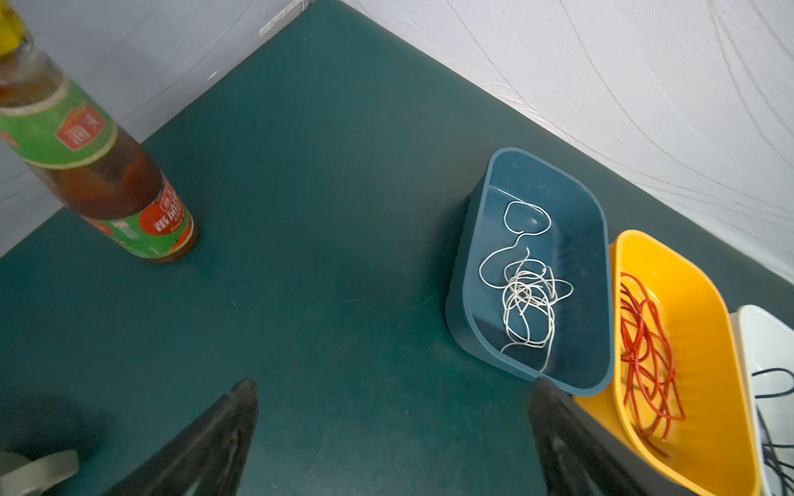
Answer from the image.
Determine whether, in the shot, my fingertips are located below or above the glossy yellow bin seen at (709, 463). above
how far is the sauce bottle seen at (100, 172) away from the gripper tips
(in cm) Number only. 19.7
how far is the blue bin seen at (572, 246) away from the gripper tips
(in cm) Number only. 35.9
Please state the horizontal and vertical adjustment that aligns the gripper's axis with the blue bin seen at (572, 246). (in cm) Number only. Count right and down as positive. [23.5, 8.3]
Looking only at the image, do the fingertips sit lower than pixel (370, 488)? no
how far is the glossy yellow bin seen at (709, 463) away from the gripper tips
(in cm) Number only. 40.9
